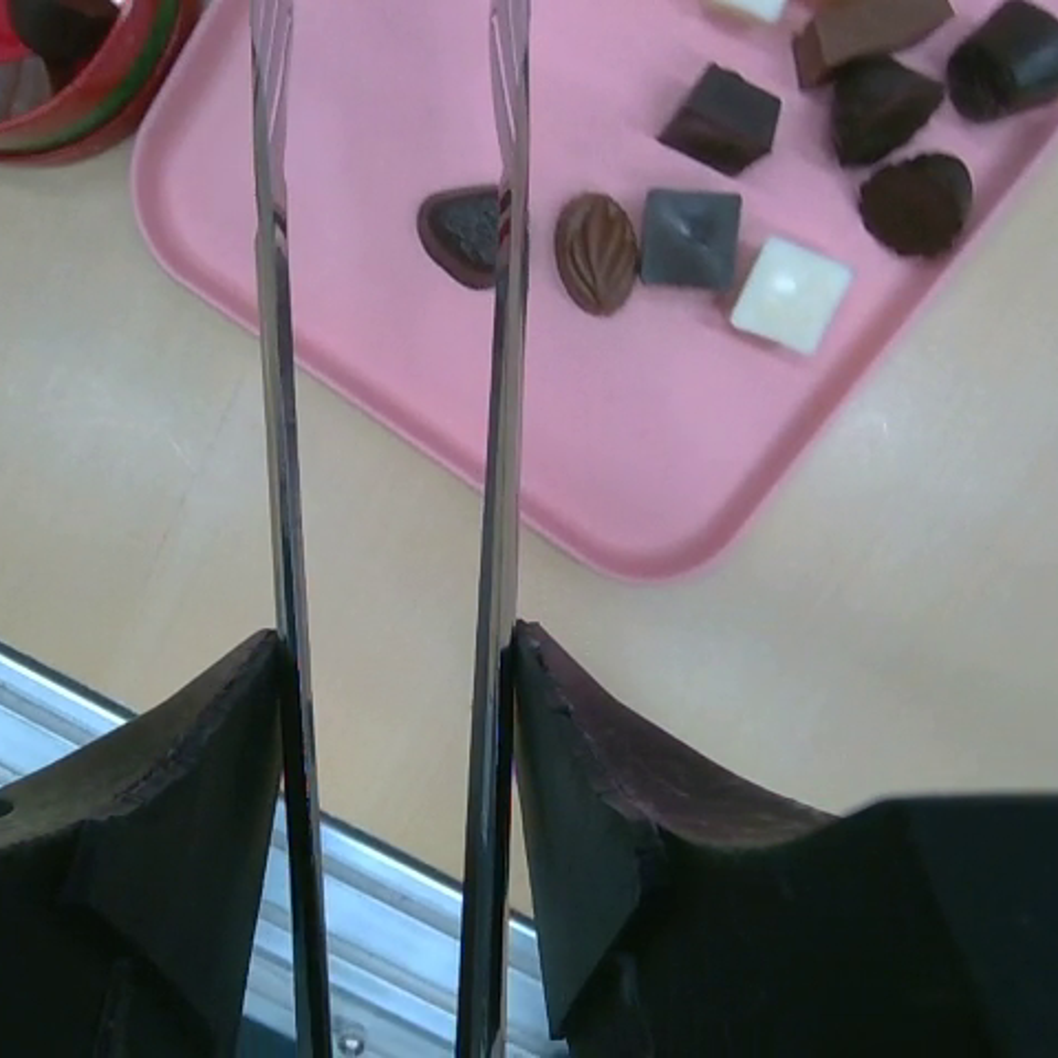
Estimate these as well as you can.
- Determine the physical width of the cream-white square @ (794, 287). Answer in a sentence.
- It's about 2.7 cm across.
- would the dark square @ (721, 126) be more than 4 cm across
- no
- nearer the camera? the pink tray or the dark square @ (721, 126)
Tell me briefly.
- The dark square.
